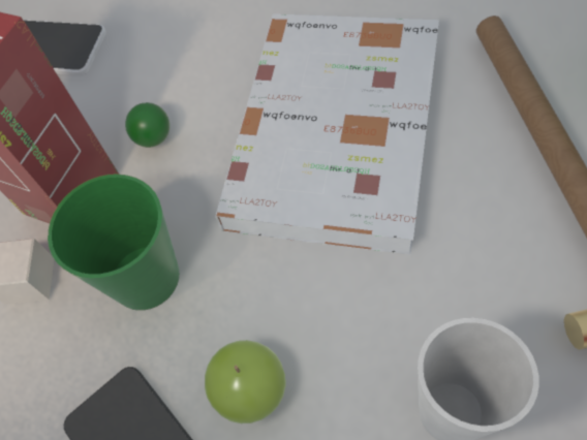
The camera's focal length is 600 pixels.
depth at the hammer at pixel (584, 203) = 19.1 inches
camera-nearest of the cup at pixel (473, 380) and the ball at pixel (147, 124) = the cup
the hammer at pixel (584, 203)–the ball at pixel (147, 124) distance = 14.8 inches
pixel (488, 52) distance from lens = 23.0 inches
